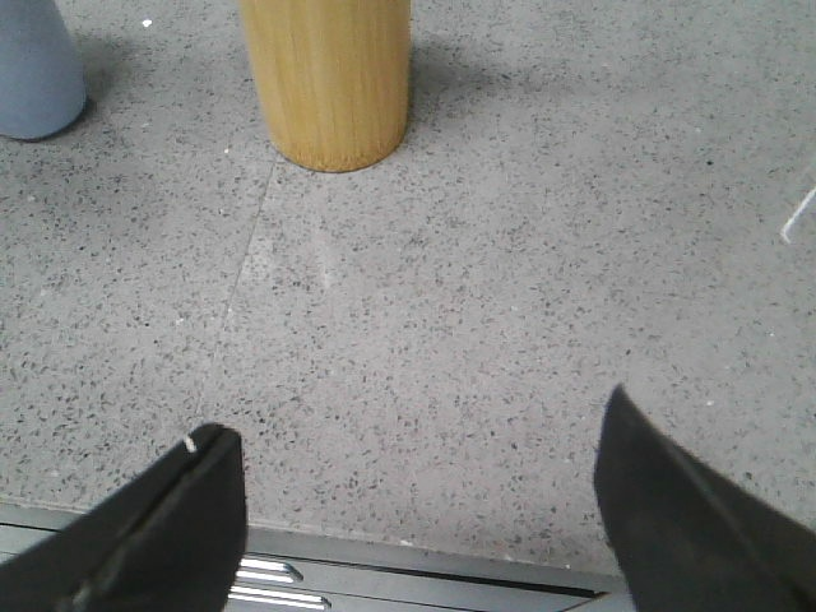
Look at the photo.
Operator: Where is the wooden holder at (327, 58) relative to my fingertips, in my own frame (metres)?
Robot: Left: 0.038 m, then up: 0.070 m, then forward: 0.198 m
